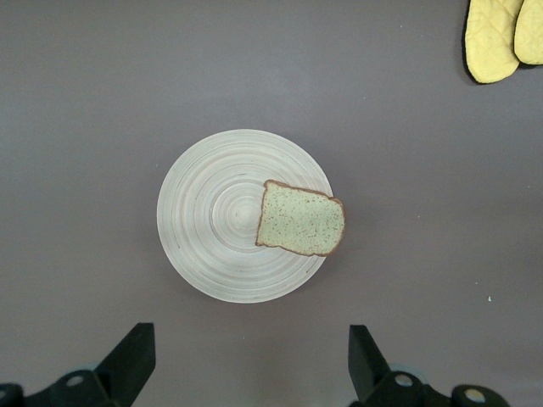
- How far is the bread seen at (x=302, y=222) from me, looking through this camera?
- 21.4 inches, roughly.
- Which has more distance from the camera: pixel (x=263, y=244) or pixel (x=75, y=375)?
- Pixel (x=263, y=244) is more distant.
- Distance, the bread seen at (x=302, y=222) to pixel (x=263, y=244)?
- roughly 3.1 inches
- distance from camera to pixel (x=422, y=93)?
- Maybe 21.9 inches.
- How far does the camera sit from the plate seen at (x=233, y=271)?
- Somewhere near 23.0 inches.
